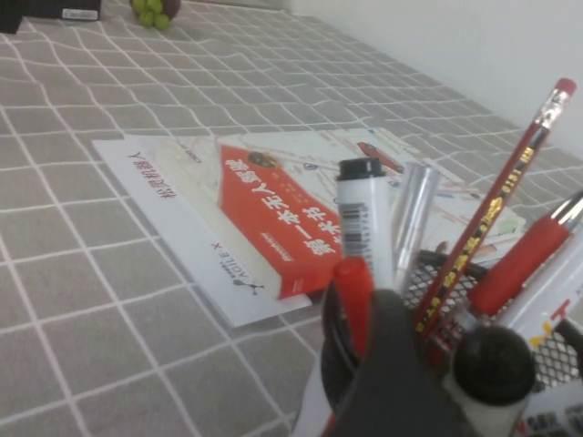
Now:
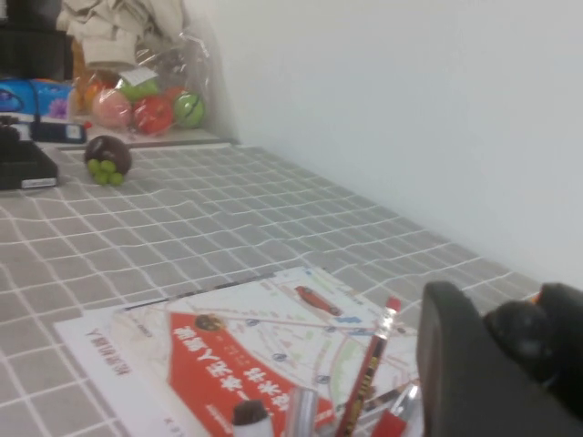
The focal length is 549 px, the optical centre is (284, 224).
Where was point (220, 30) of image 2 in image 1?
out of view
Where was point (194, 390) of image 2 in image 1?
[247, 217]
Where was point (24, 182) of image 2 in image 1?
[64, 11]
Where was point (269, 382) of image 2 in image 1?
[329, 222]
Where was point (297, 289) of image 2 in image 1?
[359, 145]
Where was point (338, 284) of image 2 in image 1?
[404, 145]
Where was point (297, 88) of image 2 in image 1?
out of view
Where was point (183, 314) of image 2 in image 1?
[235, 148]
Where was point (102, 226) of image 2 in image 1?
[146, 63]
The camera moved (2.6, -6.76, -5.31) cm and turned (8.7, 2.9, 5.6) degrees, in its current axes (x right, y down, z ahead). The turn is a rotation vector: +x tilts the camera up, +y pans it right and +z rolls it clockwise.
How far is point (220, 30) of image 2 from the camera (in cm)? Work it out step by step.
In image 1: out of view, so can't triangulate
Estimated depth: about 119.3 cm
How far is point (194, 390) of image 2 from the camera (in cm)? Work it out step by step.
In image 1: (247, 217)
Lens distortion: small
With the camera's turn undone = (247, 217) rotated by (-8.7, -2.9, -5.6) degrees = (222, 306)
Parallax in y = 306 - 390 = -84 px
Pixels from centre = 306 - 224 = 82 px
Depth = (focal length * move down - pixels from centre * move ahead) / parallax = (549 * (-6.76) - 82 * (-5.31)) / (-84) = (-3711.24 - (-435.42)) / (-84) = -3275.82 / (-84) = 39.0 cm
